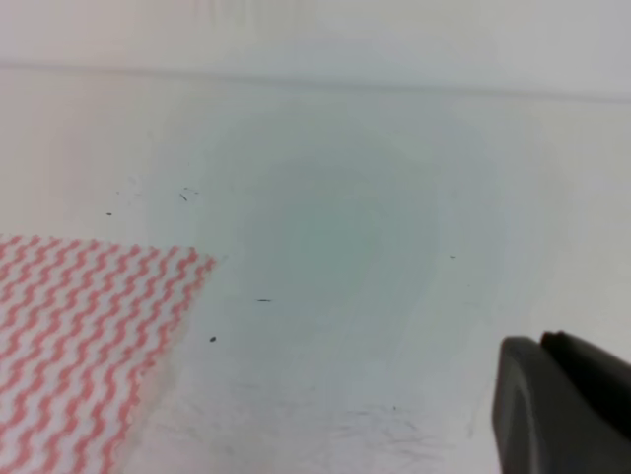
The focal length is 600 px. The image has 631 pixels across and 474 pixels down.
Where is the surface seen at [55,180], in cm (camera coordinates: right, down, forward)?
(-20.7, -6.2, 50.2)

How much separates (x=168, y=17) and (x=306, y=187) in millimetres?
297

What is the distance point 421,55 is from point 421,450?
0.491m

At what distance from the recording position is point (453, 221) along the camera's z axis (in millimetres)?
455

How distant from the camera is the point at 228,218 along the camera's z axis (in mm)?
455

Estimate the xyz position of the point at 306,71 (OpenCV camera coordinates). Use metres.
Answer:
(0.002, -0.208, 0.684)

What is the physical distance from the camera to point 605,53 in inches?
24.70

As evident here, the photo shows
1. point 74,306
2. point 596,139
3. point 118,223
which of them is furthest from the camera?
point 596,139

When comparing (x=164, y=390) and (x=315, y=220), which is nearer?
(x=164, y=390)

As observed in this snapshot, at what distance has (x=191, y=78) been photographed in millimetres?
701

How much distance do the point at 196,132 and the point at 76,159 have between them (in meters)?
0.116

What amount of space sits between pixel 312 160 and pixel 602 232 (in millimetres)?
243

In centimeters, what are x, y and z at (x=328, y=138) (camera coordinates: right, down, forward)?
(2.4, -11.3, 58.3)

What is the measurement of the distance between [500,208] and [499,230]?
0.034m

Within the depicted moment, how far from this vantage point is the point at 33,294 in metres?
0.371

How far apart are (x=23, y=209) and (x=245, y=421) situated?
10.81 inches

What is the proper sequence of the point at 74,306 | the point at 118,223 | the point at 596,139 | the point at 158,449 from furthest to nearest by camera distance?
the point at 596,139
the point at 118,223
the point at 74,306
the point at 158,449

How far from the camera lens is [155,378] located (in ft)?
1.034

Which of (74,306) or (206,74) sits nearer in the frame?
(74,306)

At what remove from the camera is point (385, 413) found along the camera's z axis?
29.8 cm

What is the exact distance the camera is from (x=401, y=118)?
629 millimetres

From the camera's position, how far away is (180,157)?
21.40 inches

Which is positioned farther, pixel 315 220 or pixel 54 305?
pixel 315 220
